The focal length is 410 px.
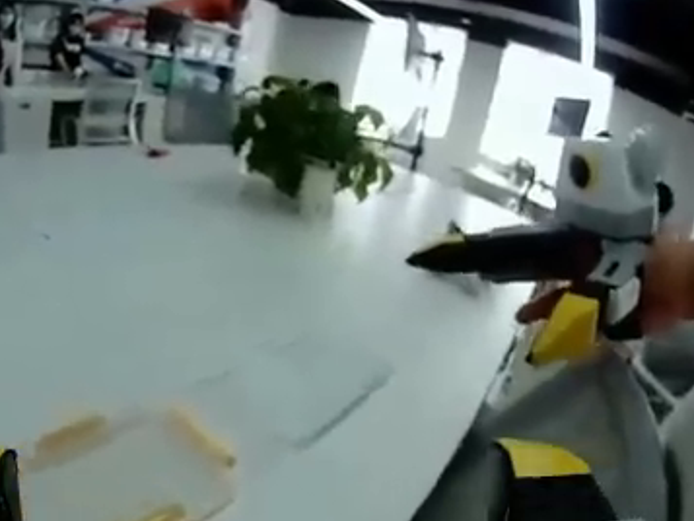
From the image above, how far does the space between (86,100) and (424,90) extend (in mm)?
2365

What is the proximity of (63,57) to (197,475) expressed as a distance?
464.9 cm

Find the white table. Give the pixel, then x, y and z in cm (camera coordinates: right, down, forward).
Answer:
(12, 261), at (-42.8, 0.1, 40.7)

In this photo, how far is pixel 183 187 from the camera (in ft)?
2.865

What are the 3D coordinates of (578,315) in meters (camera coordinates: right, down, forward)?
(0.118, 0.027, 0.184)

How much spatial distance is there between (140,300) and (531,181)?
412.3cm

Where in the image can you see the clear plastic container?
(119, 488)

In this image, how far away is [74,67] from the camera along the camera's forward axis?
3311 mm

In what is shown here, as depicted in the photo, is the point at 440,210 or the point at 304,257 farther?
the point at 440,210

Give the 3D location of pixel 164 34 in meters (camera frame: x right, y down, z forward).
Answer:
(-1.703, -2.291, 3.372)

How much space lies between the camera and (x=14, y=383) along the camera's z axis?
0.258 m

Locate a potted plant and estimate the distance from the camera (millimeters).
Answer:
(308, 140), 841 millimeters

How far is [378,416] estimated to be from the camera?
39.4 cm

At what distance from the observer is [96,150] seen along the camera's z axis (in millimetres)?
989

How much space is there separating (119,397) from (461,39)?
6091 mm

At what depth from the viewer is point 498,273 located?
12.17 inches

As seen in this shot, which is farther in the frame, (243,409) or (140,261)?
(140,261)

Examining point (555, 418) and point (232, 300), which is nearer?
point (555, 418)

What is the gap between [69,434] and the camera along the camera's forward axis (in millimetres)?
227

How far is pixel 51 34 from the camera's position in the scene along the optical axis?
3.411 metres
